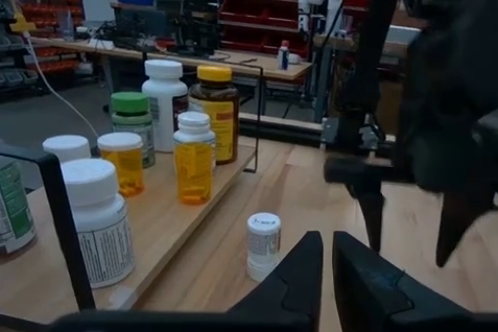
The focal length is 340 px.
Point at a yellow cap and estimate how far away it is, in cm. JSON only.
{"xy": [211, 73], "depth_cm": 45.8}
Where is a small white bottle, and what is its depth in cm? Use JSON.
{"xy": [97, 204], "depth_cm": 24.7}
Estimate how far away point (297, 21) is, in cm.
311.7
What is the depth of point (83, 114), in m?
3.041
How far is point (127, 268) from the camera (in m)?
0.285
